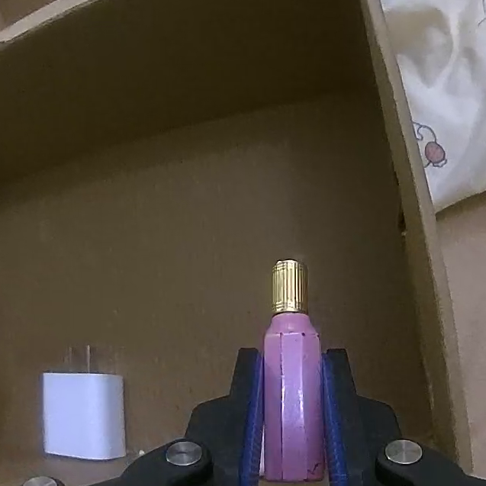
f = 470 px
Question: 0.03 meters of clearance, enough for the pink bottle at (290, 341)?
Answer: yes

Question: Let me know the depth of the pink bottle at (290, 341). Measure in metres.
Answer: roughly 0.119 meters

